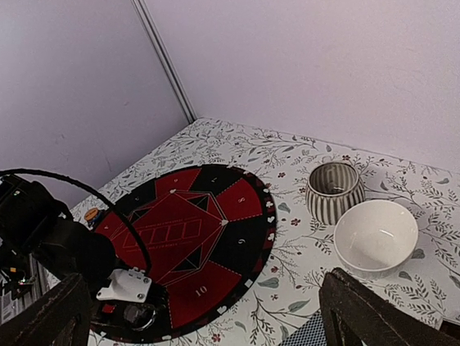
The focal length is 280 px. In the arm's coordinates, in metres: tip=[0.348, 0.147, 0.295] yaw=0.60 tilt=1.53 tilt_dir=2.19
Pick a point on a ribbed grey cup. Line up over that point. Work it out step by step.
Ribbed grey cup: at (334, 186)
Going straight down, the gripper lands: below the picture
Gap right in the picture ≈ 0.149 m
Gap up in the picture ≈ 0.310 m
Picture right, in the arm's axes = (cos(yaw), sin(yaw)) = (cos(0.60), sin(0.60)) = (0.825, 0.565)
Picture up, in the arm's axes = (-sin(yaw), cos(yaw)) = (-0.565, 0.825)
Move = gap right · picture right + gap up · picture up = 0.149 · (0.825, 0.565) + 0.310 · (-0.565, 0.825) = (-0.052, 0.340) m
Target = tip + move = (0.348, 0.147) + (-0.052, 0.340) = (0.296, 0.487) m
Length of the move = √((-0.052)² + 0.340²) = 0.344 m
Lined up before the move (within 0.02 m)? 0.344 ≥ 0.02, so no
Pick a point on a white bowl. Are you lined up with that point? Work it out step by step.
White bowl: at (376, 235)
Going straight down, the gripper lands: below the picture
Gap right in the picture ≈ 0.164 m
Gap up in the picture ≈ 0.176 m
Picture right, in the arm's axes = (cos(yaw), sin(yaw)) = (cos(0.60), sin(0.60)) = (0.825, 0.565)
Picture up, in the arm's axes = (-sin(yaw), cos(yaw)) = (-0.565, 0.825)
Move = gap right · picture right + gap up · picture up = 0.164 · (0.825, 0.565) + 0.176 · (-0.565, 0.825) = (0.036, 0.238) m
Target = tip + move = (0.348, 0.147) + (0.036, 0.238) = (0.384, 0.385) m
Length of the move = √(0.036² + 0.238²) = 0.241 m
Lined up (within 0.02 m)? 0.241 ≥ 0.02, so no
